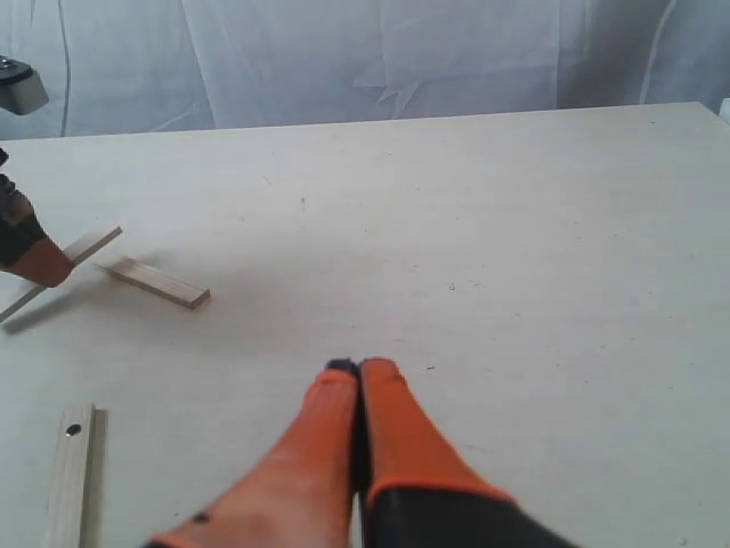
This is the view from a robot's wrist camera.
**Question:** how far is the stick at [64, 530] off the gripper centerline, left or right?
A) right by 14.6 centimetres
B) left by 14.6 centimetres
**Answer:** B

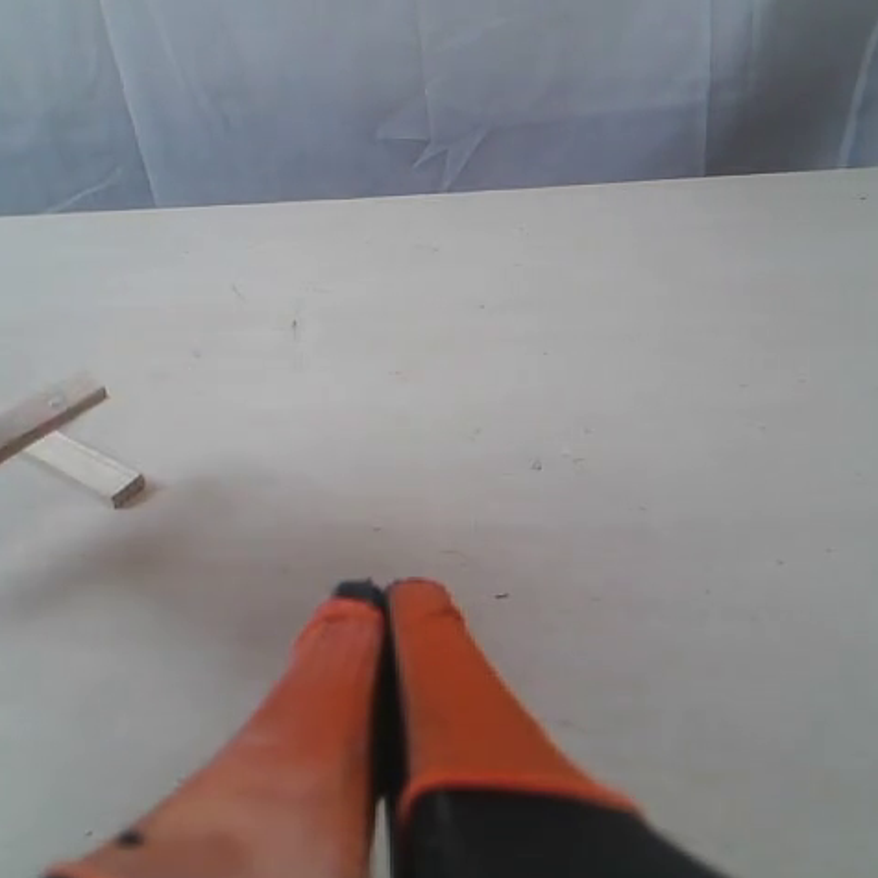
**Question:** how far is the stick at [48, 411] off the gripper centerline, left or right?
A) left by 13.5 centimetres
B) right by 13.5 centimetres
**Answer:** A

